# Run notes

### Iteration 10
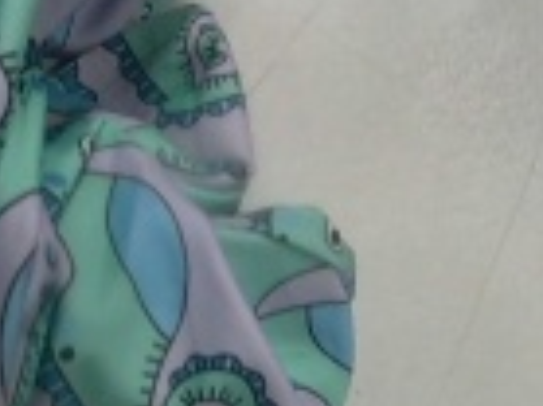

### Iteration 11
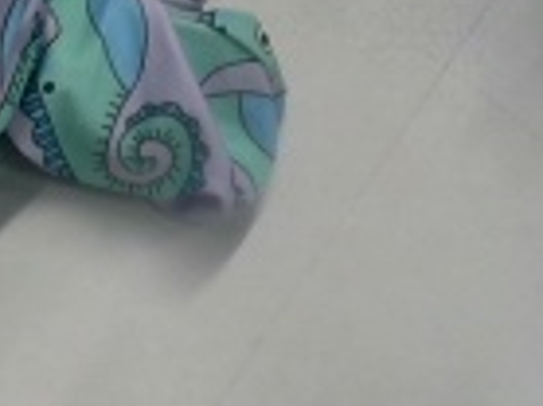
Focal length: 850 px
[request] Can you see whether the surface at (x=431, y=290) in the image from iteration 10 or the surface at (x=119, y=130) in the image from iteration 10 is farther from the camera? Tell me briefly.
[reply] Looks like the surface at (x=431, y=290) in the image from iteration 10.
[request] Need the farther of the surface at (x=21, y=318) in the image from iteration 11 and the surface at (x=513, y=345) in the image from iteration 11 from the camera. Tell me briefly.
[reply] Probably the surface at (x=513, y=345) in the image from iteration 11.
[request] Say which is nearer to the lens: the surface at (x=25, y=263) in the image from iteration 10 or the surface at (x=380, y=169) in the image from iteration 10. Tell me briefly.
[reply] It's the surface at (x=25, y=263) in the image from iteration 10.
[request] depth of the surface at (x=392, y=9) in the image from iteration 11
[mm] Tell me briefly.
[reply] It's roughly 361 mm from the lens.
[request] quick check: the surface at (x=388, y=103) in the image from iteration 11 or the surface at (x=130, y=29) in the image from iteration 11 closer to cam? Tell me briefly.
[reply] The surface at (x=130, y=29) in the image from iteration 11 is closer to the camera.
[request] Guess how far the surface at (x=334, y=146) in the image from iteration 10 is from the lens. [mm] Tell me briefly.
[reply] Its depth is about 271 mm.
